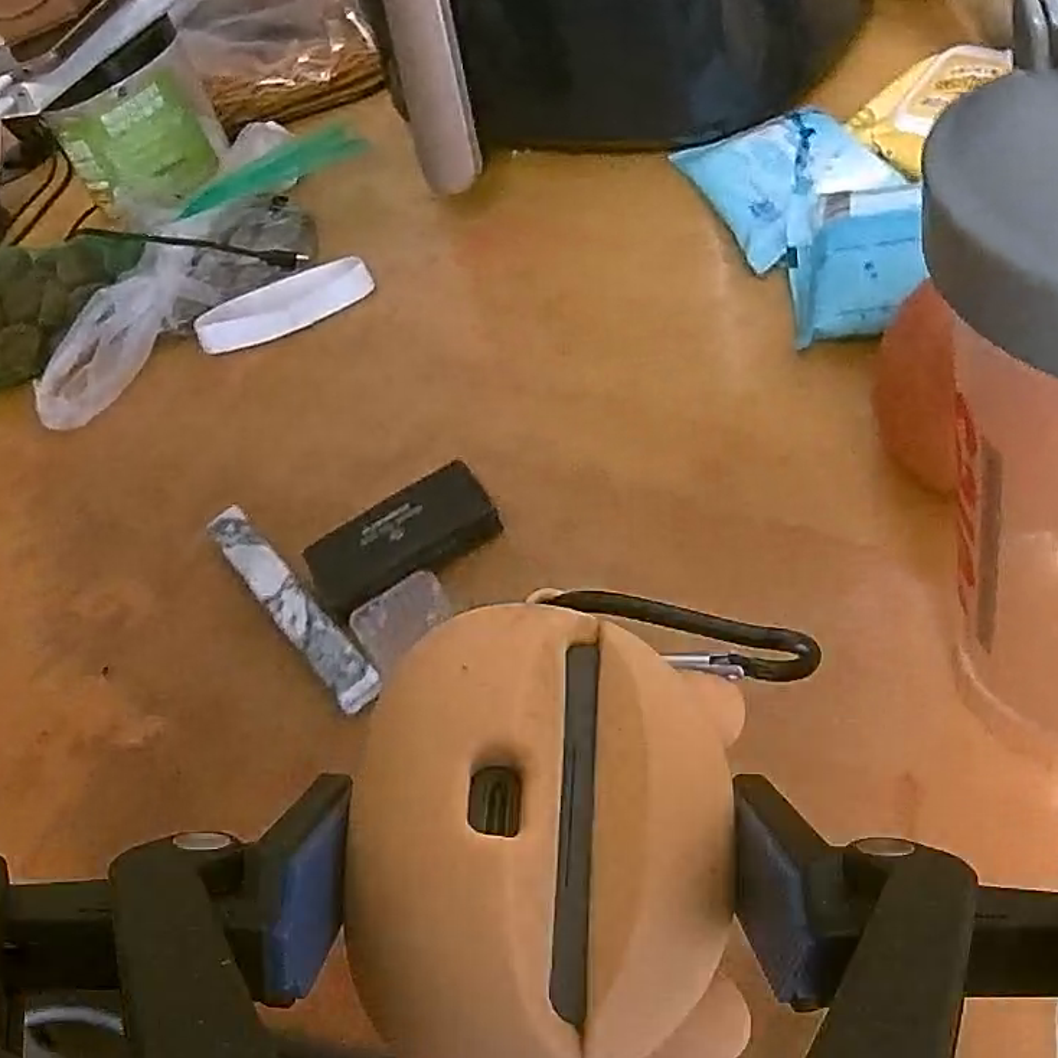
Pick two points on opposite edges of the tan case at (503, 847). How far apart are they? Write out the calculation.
Real size ~ 4.4 cm
Edges: (346, 850), (734, 843)
Size in pixels = sqrt((734 - 346)**2 + (850 - 843)**2) = 388 px
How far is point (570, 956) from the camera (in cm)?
10.6
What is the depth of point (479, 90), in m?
0.54
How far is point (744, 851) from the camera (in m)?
0.12
